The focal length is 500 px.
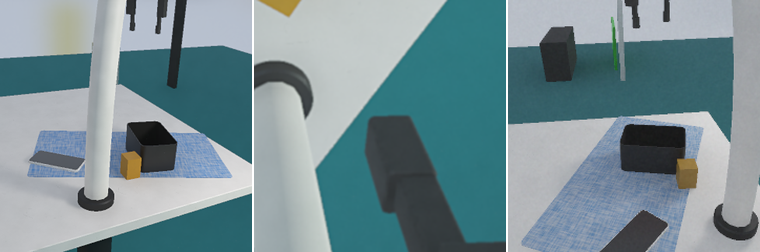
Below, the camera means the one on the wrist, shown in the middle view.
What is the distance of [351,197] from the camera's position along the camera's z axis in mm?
1837

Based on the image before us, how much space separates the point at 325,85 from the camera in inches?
22.59

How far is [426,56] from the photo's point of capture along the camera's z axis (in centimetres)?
153.3

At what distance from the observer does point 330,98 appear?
1.928 feet

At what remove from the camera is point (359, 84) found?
585 mm
